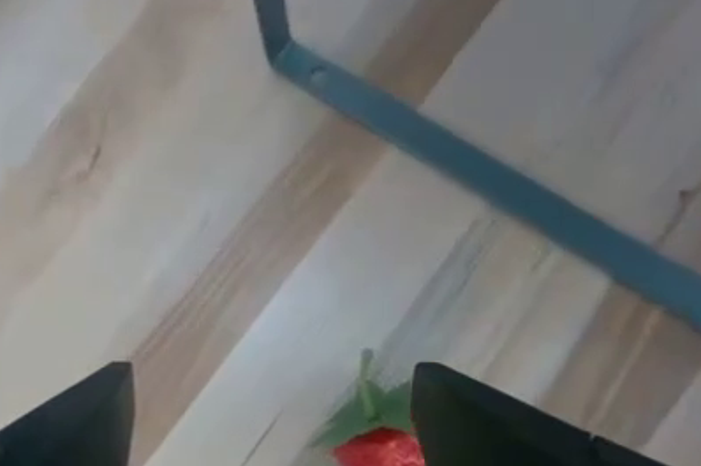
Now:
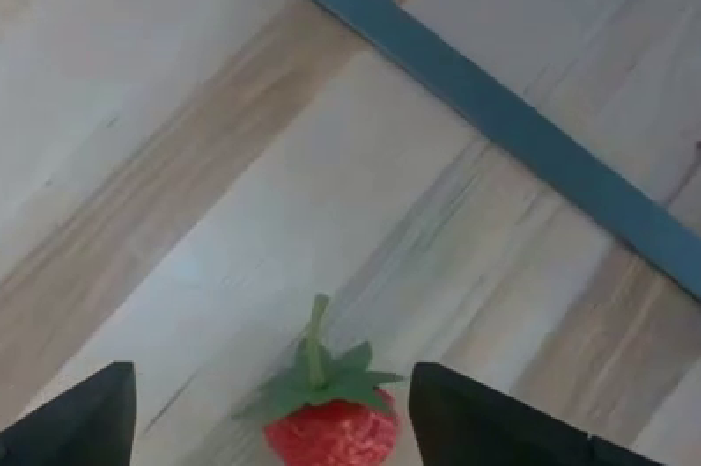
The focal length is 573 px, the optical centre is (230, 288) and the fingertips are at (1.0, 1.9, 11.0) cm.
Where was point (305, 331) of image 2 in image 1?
[359, 375]
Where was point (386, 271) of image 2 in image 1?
[424, 320]
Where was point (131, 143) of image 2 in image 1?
[220, 237]
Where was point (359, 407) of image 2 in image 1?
[401, 432]
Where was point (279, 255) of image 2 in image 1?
[339, 315]
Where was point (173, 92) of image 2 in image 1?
[247, 196]
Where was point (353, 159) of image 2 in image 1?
[389, 235]
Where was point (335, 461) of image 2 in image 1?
out of view
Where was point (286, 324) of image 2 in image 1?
[346, 369]
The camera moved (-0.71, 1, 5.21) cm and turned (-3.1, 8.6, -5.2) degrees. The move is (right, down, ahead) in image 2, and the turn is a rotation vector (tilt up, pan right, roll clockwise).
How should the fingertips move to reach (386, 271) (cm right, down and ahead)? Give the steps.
Match in image 1: (424, 320)
Lens distortion: small
With the camera's turn undone = (424, 320) rotated by (3.1, -8.6, 5.2) degrees = (330, 301)
Parallax in x = 330 − 386 = -56 px
Pixels from centre = 330 − 230 = 100 px
Depth = (focal length × move right − pixels from centre × move ahead) ÷ parallax = (573 × (-0.71) − 100 × 5.21) ÷ (-56) = (-406.83 − 521) ÷ (-56) = -927.83 ÷ (-56) = 16.6 cm
Right of the camera = (x − centre x) × depth ÷ focal length = (386 − 230) × 16.6 ÷ 573 = 4.5 cm
Down from the camera = (y − centre y) × depth ÷ focal length = (271 − 288) × 16.6 ÷ 573 = -0.5 cm
From the fingertips = (right, down, depth) − fingertips = (4.5, -0.5, 16.6) − (1.0, 1.9, 11.0) = (3.5, -2.4, 5.6) cm
Would closing now pinch that exact spot? no
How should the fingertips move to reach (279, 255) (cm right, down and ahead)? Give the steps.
Match in image 1: (339, 315)
Lens distortion: small
With the camera's turn undone = (339, 315) rotated by (3.1, -8.6, 5.2) degrees = (250, 289)
Parallax in y = 289 − 255 = 34 px
Pixels from centre = 289 − 288 = 1 px
Depth = (focal length × move down − pixels from centre × move ahead) ÷ parallax = (573 × 1 − 1 × 5.21) ÷ 34 = (573 − 5.21) ÷ 34 = 567.79 ÷ 34 = 16.7 cm
Right of the camera = (x − centre x) × depth ÷ focal length = (279 − 230) × 16.7 ÷ 573 = 1.4 cm
Down from the camera = (y − centre y) × depth ÷ focal length = (255 − 288) × 16.7 ÷ 573 = -1.0 cm
From the fingertips = (right, down, depth) − fingertips = (1.4, -1.0, 16.7) − (1.0, 1.9, 11.0) = (0.4, -2.9, 5.7) cm
Would closing now pinch that exact spot? no
